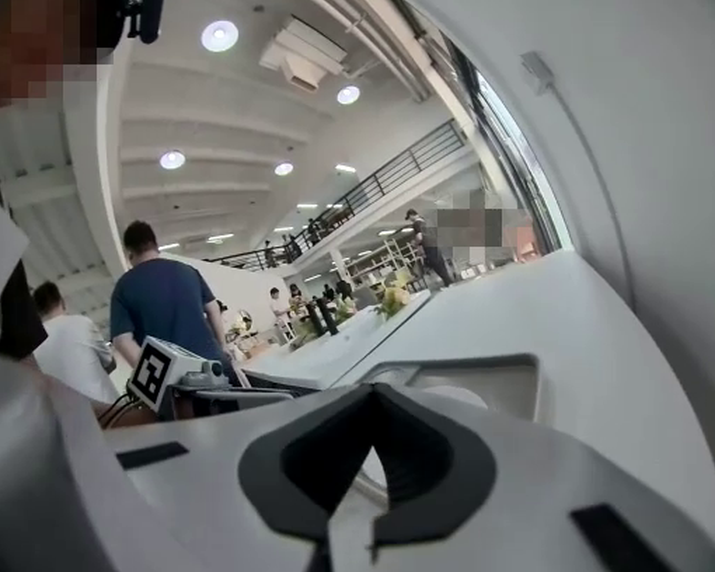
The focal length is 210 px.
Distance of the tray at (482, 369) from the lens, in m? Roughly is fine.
0.27
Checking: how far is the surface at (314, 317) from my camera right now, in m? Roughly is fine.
1.05
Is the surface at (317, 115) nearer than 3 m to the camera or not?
no
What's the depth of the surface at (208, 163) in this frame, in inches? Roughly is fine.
167
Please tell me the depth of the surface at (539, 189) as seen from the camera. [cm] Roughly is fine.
172
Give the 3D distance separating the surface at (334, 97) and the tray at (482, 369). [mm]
6249
